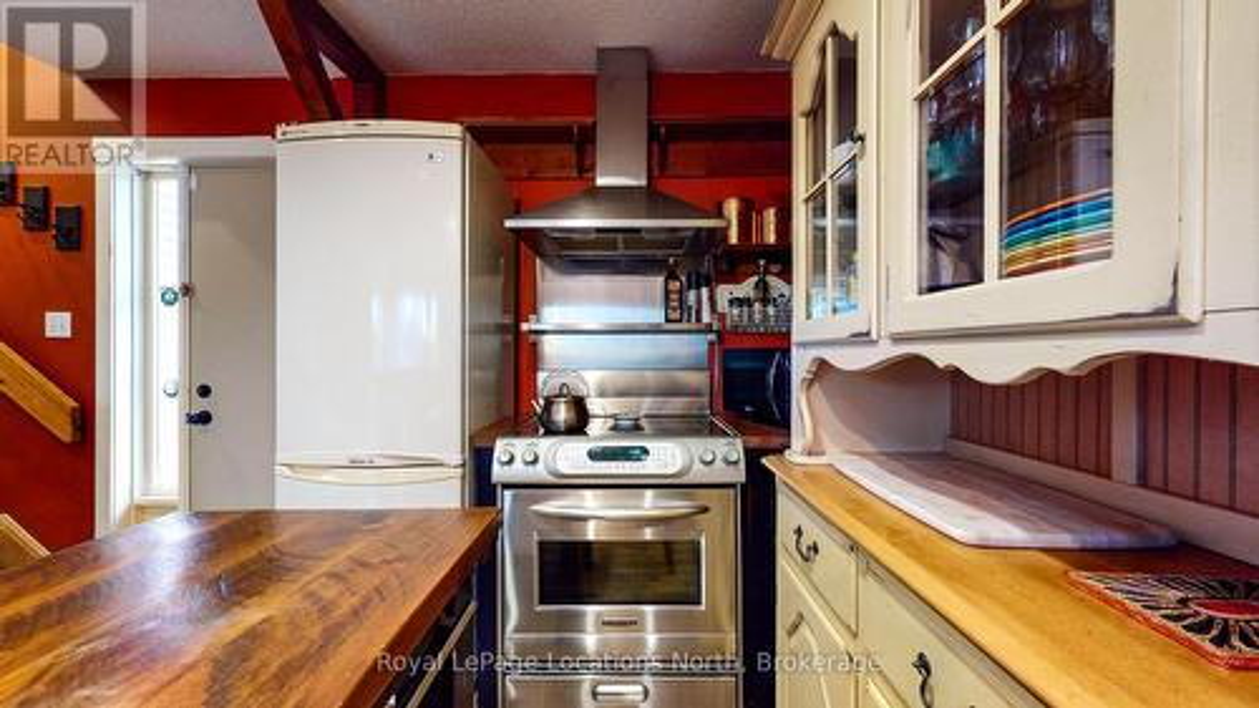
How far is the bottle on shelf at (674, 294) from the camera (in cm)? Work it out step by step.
Endpoints: (674, 259), (674, 322)
True size ≈ 27.6 cm
Size in the image = 322 − 259 = 63 px
Focal length ≈ 660 px
Distance = focal length × true size / size in the image = 660 × 27.6 / 63 = 289.1 cm
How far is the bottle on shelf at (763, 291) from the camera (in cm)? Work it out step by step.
Endpoints: (762, 259), (762, 322)
True size ≈ 26.9 cm
Size in the image = 322 − 259 = 63 px
Distance = focal length × true size / size in the image = 660 × 26.9 / 63 = 281.8 cm
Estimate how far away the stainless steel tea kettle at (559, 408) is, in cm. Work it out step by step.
Endpoints: (536, 414), (589, 414)
True size ≈ 18.6 cm
Size in the image = 589 − 536 = 53 px
Distance = focal length × true size / size in the image = 660 × 18.6 / 53 = 231.6 cm
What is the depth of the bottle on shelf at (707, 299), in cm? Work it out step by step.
Endpoints: (705, 275), (707, 323)
True size ≈ 20.3 cm
Size in the image = √((707 − 705)² + (323 − 275)²) = 48 px
Distance = focal length × true size / size in the image = 660 × 20.3 / 48 = 279.1 cm
